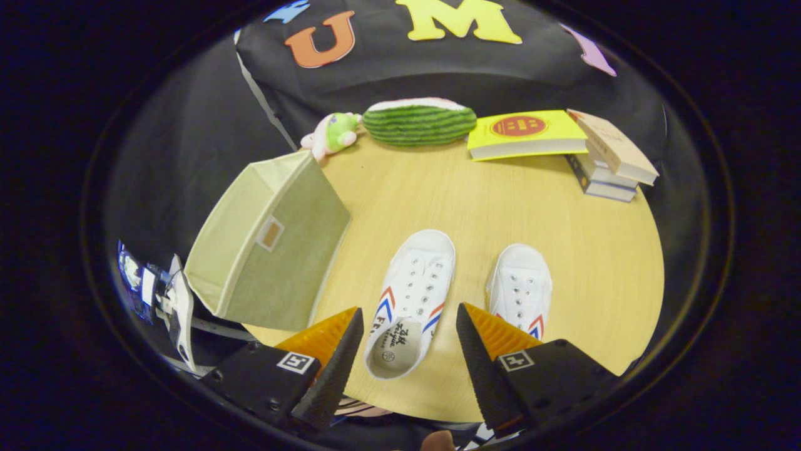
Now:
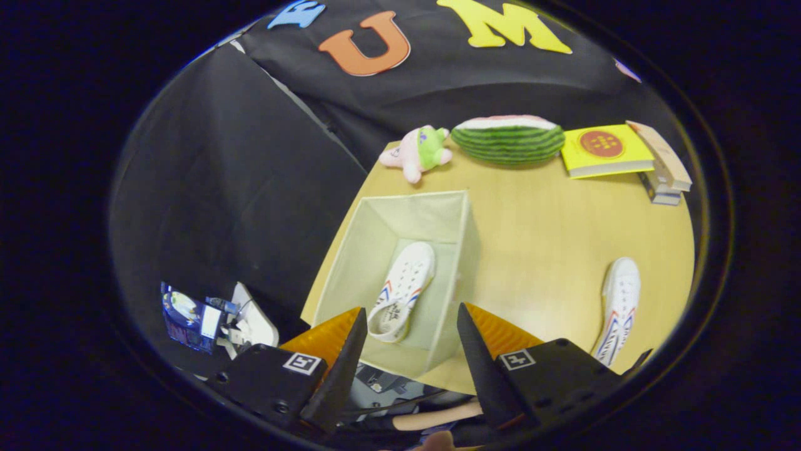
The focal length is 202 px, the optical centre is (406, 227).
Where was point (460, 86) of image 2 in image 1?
[388, 77]
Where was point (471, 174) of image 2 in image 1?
[370, 155]
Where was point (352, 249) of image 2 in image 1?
[233, 208]
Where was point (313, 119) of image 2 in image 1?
[263, 104]
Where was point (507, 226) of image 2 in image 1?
[380, 202]
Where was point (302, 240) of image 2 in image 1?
hidden
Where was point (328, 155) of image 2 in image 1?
[268, 139]
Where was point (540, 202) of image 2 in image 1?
[426, 181]
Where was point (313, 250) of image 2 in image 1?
hidden
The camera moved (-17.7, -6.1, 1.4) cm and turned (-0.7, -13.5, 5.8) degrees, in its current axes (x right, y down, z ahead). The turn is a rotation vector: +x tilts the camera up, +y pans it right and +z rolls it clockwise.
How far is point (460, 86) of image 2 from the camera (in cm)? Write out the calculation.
In image 1: (388, 77)
Lens distortion: too large to triangulate
Depth by eye ≈ 47.4 cm
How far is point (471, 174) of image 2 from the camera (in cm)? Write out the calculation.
In image 1: (370, 155)
Lens distortion: too large to triangulate
Depth by eye ≈ 52.4 cm
